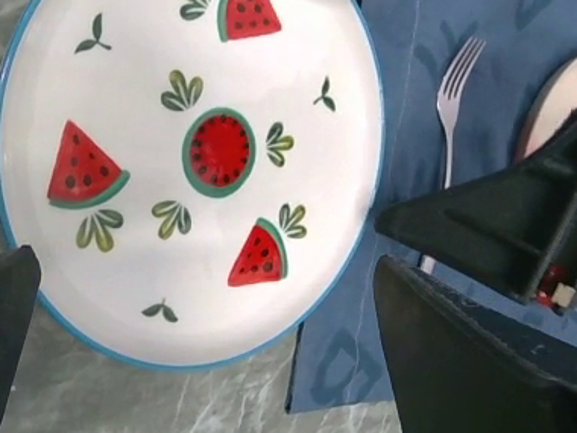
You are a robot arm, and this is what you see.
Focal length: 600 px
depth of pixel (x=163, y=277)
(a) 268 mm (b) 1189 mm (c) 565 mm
(a)
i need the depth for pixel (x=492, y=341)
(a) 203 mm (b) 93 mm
(b)
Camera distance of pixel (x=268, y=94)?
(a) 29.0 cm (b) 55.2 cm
(a)
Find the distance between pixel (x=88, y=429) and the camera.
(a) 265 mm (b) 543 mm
(a)
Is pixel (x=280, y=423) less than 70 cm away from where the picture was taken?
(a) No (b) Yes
(b)
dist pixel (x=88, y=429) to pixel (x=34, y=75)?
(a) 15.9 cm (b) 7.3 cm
(a)
